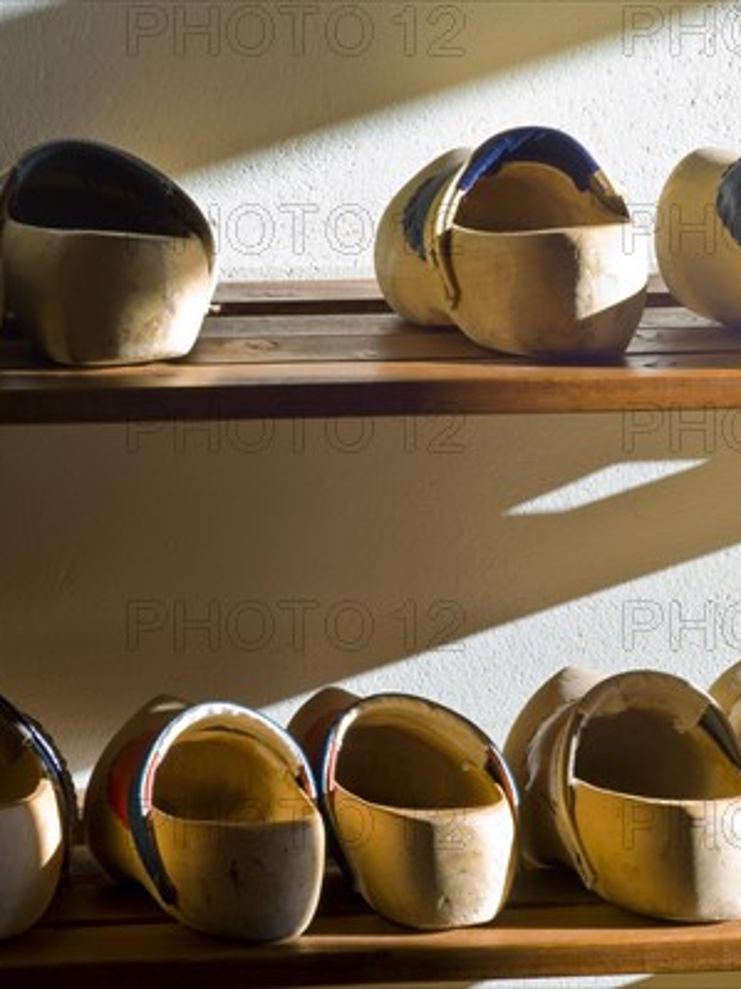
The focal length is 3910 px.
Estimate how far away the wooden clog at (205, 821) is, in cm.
190.3
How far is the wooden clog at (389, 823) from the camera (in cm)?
190.7
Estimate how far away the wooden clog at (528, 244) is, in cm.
189.8
